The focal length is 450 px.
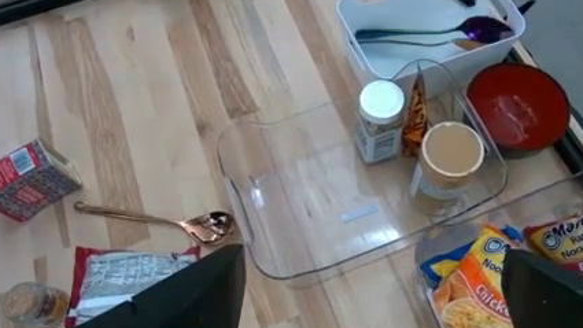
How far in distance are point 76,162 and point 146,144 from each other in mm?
89

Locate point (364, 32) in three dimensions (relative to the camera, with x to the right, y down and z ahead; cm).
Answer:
(9.6, -17.2, 59.0)

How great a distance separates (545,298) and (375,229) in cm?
42.5

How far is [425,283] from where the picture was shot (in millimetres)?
440

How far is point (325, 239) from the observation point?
50.5cm

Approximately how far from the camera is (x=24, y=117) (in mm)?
628

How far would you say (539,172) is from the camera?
0.508m

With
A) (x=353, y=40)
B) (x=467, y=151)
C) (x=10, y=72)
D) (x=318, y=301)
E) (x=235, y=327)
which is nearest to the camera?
(x=235, y=327)

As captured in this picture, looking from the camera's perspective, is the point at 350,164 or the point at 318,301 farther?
the point at 350,164

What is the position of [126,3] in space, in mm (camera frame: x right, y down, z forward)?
(-242, -237, 701)

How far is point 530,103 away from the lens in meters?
0.501

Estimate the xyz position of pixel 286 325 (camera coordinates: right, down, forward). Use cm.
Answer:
(-0.5, 17.2, 46.9)

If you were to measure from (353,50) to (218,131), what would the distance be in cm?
19.7

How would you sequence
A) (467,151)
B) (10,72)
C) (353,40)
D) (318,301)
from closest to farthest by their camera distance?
(467,151), (318,301), (353,40), (10,72)

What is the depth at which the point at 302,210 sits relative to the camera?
524mm

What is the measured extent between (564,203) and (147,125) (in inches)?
20.52

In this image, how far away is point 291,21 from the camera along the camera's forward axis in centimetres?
65.4

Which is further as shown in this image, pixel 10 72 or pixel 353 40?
pixel 10 72

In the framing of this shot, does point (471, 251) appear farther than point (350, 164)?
No

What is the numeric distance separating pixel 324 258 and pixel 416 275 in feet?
0.339

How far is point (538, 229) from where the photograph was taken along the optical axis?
1.484ft

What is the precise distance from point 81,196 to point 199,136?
0.158m

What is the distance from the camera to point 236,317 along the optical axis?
0.333 feet
